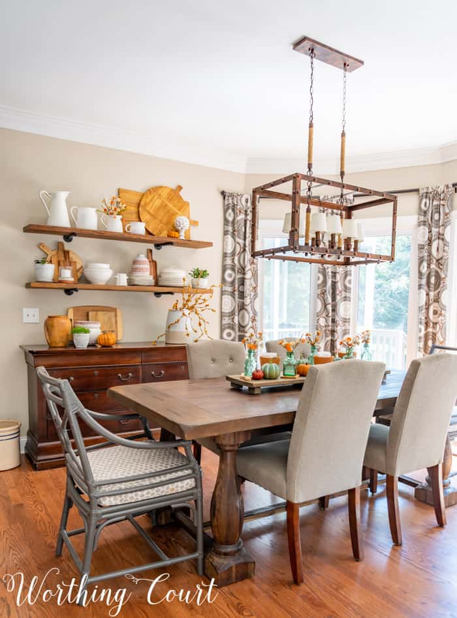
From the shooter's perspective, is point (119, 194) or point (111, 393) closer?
point (111, 393)

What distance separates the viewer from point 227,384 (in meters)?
3.02

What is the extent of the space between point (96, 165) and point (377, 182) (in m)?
2.80

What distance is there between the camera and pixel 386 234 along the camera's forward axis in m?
4.99

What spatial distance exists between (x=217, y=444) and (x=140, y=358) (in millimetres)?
1986

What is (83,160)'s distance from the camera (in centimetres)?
425

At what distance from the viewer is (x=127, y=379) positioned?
4.00m

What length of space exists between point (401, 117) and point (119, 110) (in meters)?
2.27

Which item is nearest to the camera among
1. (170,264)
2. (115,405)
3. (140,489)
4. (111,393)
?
(140,489)

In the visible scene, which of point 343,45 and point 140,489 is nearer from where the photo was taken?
point 140,489

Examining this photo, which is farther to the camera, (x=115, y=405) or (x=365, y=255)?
(x=115, y=405)

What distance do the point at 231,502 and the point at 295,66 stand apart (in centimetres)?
261

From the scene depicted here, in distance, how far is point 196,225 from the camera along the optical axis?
485 centimetres

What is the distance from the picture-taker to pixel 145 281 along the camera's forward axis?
4.37m

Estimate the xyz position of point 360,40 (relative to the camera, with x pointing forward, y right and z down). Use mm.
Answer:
(2754, 747, -1528)

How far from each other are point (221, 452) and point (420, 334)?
3.12 meters

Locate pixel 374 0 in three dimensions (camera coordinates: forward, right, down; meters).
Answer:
(2.39, 0.72, -1.52)

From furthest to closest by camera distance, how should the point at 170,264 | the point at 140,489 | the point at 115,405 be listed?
the point at 170,264 → the point at 115,405 → the point at 140,489

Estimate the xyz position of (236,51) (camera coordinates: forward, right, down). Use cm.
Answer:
(291, 5, -155)

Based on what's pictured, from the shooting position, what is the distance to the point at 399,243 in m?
4.96

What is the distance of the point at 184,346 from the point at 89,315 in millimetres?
882

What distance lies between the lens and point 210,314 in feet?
16.4

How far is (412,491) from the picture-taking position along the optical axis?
130 inches
